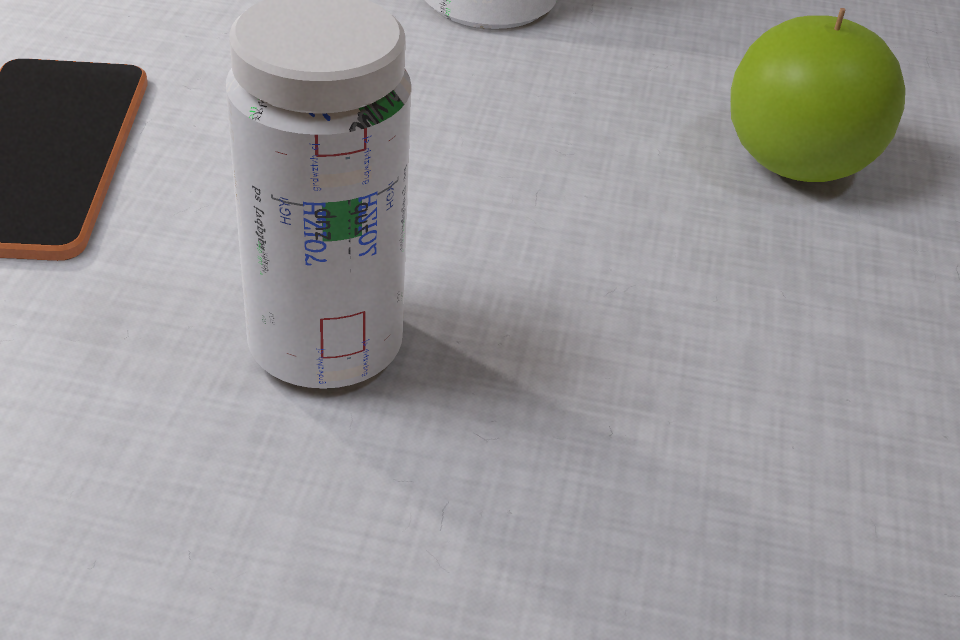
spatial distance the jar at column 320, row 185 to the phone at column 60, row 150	21.8 cm.
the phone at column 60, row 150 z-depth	55.4 cm.
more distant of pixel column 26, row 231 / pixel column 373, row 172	Pixel column 26, row 231.
